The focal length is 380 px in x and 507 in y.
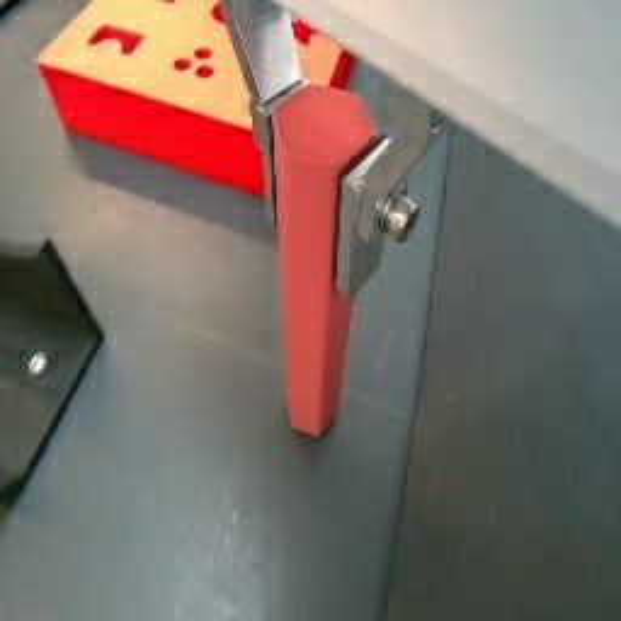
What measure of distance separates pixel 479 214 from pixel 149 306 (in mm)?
244

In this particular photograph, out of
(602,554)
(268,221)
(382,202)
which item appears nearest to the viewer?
(382,202)

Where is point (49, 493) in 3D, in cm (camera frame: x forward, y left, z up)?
(21.3, 14.4, -7.8)

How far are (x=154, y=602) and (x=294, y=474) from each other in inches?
3.47

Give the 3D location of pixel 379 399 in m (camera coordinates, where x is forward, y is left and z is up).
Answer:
(0.247, -0.050, -0.043)

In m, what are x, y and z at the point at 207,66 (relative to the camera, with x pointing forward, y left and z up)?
(0.309, 0.079, 0.150)

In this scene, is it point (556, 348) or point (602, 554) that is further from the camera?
point (556, 348)

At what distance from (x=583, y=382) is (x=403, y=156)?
13.2 centimetres

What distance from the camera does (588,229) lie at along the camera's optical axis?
0.679 ft

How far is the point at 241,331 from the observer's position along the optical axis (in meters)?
0.263

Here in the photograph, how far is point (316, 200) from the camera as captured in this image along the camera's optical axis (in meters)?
0.133

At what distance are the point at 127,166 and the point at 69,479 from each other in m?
0.201

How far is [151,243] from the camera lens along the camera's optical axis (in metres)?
0.291

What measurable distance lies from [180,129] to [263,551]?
0.239 metres

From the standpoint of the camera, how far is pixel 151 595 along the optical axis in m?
0.195

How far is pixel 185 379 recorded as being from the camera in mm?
246

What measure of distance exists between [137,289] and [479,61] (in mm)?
259

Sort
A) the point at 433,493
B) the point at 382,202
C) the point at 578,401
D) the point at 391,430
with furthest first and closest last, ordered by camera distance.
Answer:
the point at 391,430 > the point at 433,493 > the point at 578,401 > the point at 382,202

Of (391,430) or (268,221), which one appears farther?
(268,221)

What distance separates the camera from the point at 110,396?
238 mm

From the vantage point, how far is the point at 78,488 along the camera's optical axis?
8.46 inches

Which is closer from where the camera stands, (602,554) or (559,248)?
(602,554)

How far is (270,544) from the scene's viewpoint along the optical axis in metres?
0.208
